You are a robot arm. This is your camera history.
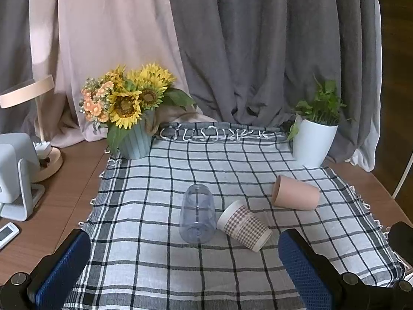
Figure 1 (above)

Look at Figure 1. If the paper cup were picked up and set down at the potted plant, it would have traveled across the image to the right.
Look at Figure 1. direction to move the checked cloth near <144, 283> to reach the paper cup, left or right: right
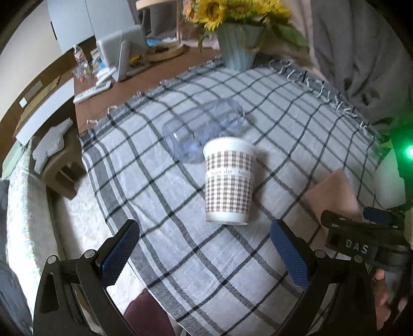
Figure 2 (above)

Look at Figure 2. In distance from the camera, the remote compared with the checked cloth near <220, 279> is farther.
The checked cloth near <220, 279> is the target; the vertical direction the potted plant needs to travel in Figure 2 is down.
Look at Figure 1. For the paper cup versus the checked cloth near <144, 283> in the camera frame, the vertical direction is up.
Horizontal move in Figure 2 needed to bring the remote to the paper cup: right.
